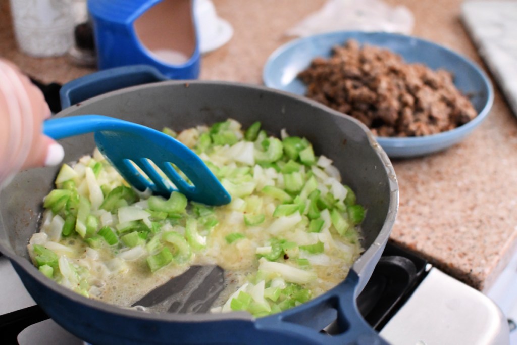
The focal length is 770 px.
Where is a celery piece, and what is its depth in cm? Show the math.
Pixel: (82, 216)
Edges: (81, 236), (84, 196)
Apparent size = √((84 − 81)² + (236 − 196)²) = 40 px
True size ≈ 2.8 cm
Depth = focal length × true size / apparent size = 770 × 2.8 / 40 = 53.9 cm
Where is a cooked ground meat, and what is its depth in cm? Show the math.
Pixel: (386, 91)
Edges: (303, 70), (475, 115)
Apparent size = √((475 − 303)² + (115 − 70)²) = 178 px
True size ≈ 15.4 cm
Depth = focal length × true size / apparent size = 770 × 15.4 / 178 = 66.6 cm
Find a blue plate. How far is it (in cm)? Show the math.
Pixel: (411, 52)
Edges: (274, 51), (492, 104)
Apparent size = √((492 − 274)² + (104 − 51)²) = 224 px
True size ≈ 21.6 cm
Depth = focal length × true size / apparent size = 770 × 21.6 / 224 = 74.2 cm
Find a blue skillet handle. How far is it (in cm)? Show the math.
Pixel: (108, 82)
Edges: (59, 94), (157, 69)
Apparent size = √((157 − 59)² + (94 − 69)²) = 101 px
True size ≈ 8.0 cm
Depth = focal length × true size / apparent size = 770 × 8.0 / 101 = 61.0 cm
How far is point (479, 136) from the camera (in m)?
0.703
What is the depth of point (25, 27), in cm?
74.0
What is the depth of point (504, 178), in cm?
65.0
